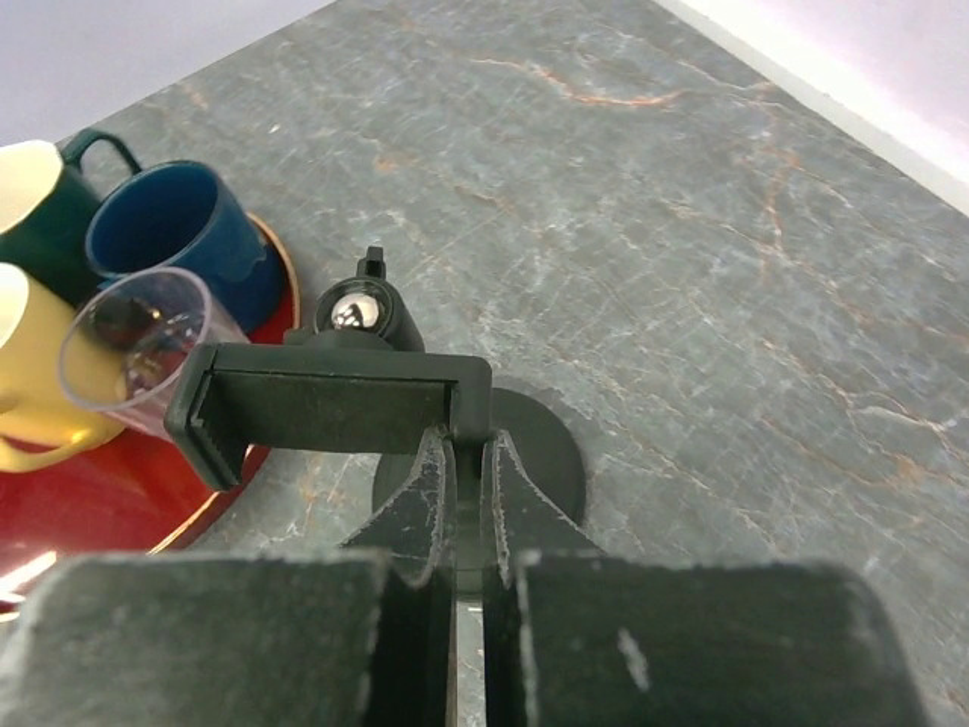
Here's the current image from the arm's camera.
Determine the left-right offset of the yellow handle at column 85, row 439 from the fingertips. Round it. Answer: 23 cm to the left to line up with the yellow handle at column 85, row 439.
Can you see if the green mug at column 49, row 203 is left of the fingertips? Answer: Yes.
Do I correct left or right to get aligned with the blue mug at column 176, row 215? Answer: Going by the photo, left.
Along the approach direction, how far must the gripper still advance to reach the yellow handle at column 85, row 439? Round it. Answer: 11 cm.
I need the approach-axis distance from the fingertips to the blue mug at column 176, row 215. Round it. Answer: 24 cm more.
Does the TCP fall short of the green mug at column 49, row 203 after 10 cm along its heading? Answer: Yes.
